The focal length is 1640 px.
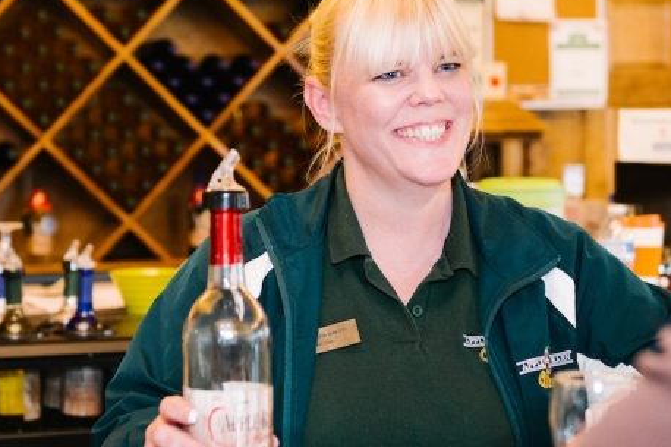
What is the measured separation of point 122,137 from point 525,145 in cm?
180

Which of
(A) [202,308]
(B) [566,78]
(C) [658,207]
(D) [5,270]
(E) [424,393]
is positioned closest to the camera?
(A) [202,308]

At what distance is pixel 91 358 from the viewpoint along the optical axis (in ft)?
13.4

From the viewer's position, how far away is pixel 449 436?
2.28 meters

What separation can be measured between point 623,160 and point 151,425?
3892 mm

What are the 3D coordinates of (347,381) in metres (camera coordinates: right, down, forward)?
(0.02, 0.22, 2.29)

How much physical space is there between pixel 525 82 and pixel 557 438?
5580mm

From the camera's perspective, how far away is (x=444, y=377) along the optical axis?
231 cm

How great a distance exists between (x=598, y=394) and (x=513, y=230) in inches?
31.7

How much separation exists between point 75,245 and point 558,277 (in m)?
2.35

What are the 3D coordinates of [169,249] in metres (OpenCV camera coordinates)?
(-0.60, 0.09, 5.89)

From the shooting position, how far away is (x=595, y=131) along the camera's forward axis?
7.28m

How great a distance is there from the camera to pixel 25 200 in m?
5.75

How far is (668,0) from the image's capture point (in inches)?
296

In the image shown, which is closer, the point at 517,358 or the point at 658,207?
the point at 517,358

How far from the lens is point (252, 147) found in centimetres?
571

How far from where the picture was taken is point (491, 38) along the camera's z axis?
7064 millimetres

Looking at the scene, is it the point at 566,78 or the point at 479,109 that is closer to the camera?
the point at 479,109

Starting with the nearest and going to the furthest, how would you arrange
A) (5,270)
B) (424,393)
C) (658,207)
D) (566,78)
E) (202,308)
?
(202,308), (424,393), (5,270), (658,207), (566,78)

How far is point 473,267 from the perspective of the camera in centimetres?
239

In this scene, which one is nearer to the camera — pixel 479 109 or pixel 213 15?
pixel 479 109

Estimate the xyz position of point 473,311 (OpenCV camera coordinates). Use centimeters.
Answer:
(20, 13, 237)

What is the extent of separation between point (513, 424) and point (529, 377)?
0.07 meters
